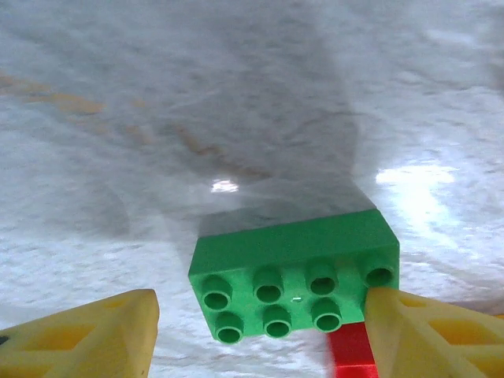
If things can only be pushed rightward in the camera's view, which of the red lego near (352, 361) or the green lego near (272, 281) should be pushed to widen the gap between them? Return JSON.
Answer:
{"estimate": "the red lego"}
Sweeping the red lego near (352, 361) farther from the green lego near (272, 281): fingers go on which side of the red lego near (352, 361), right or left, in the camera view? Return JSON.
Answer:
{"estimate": "left"}
